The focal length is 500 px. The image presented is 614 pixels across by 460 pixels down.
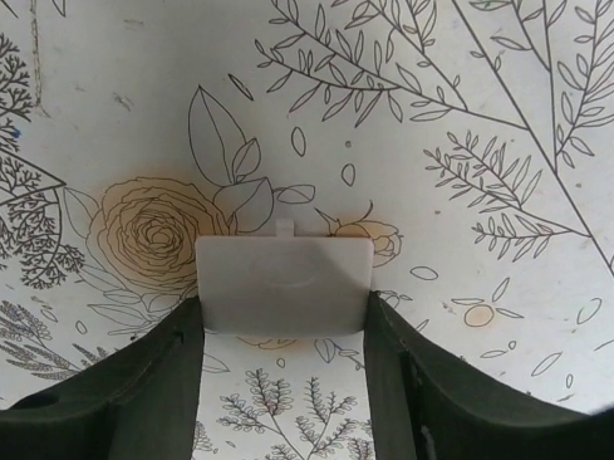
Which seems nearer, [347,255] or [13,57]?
[13,57]

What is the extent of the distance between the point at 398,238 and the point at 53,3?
99 mm

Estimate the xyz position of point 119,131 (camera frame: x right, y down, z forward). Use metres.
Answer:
(-0.045, -0.024, 0.119)

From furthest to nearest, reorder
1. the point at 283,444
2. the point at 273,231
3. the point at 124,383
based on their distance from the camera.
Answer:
1. the point at 283,444
2. the point at 273,231
3. the point at 124,383

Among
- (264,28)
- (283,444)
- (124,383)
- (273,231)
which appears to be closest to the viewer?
(124,383)

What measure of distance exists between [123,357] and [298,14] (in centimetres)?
7.9

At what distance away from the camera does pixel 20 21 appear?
0.343 feet

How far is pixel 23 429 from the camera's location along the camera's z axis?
4.3 cm

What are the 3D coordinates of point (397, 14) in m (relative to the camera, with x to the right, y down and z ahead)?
(0.019, -0.046, 0.106)

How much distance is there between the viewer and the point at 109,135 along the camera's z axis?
11.9 cm

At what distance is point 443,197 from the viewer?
13.0 cm

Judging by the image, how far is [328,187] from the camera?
5.04 inches

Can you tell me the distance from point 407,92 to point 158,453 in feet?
0.301

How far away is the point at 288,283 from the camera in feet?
0.462

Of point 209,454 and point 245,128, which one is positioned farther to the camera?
point 209,454

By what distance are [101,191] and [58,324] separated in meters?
0.054

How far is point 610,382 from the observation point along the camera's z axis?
17.1 centimetres

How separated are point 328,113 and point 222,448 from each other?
13.9 cm

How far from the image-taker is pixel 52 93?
0.371 feet

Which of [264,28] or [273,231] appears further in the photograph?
[273,231]

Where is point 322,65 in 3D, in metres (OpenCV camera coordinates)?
(0.003, -0.037, 0.111)

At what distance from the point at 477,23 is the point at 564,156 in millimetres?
42

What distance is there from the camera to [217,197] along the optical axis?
12.9 centimetres
